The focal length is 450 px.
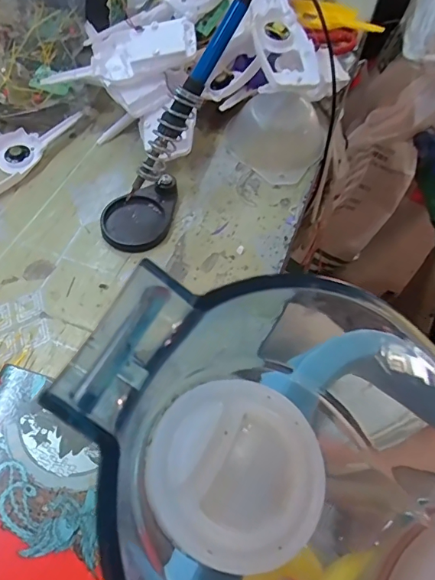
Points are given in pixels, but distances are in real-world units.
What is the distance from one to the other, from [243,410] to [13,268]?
0.392 m

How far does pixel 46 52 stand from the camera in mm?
515

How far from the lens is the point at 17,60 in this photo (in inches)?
18.64

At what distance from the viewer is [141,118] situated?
1.587ft

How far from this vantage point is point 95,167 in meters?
0.495

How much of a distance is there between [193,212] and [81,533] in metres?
0.317

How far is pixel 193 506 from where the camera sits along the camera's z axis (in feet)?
0.233

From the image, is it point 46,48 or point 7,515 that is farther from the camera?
point 46,48

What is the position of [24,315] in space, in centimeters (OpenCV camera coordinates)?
(-17.3, 2.3, 38.7)

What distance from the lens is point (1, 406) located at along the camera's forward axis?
0.254m

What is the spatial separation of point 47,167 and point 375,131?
2.028 ft

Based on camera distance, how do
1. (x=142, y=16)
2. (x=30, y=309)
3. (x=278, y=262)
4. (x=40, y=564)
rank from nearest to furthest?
(x=40, y=564) → (x=30, y=309) → (x=278, y=262) → (x=142, y=16)

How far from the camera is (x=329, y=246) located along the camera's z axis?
3.817 feet

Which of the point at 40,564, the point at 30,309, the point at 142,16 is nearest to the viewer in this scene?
the point at 40,564

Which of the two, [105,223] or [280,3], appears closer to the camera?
[105,223]

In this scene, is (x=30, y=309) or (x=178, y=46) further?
(x=178, y=46)

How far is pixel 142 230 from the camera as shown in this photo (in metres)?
0.441

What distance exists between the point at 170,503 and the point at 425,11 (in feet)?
3.058

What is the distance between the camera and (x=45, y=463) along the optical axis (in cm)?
23.9

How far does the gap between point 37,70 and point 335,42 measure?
0.375m

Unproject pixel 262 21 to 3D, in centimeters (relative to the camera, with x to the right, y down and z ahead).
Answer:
(4.6, -28.5, 50.1)

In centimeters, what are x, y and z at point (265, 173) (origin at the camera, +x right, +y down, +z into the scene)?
(4.9, -12.3, 49.4)

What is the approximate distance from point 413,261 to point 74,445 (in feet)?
3.794
